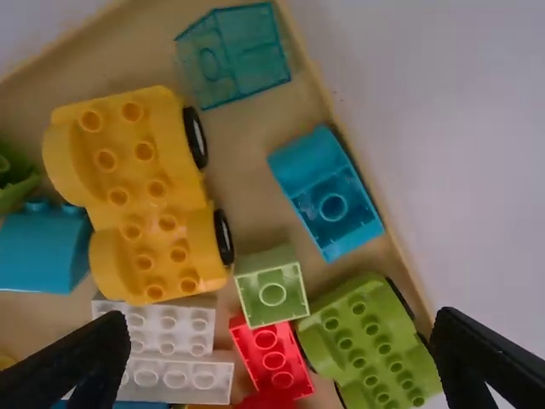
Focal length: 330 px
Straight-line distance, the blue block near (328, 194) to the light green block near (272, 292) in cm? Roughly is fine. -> Approximately 6cm
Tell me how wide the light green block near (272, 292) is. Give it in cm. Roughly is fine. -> Approximately 3cm
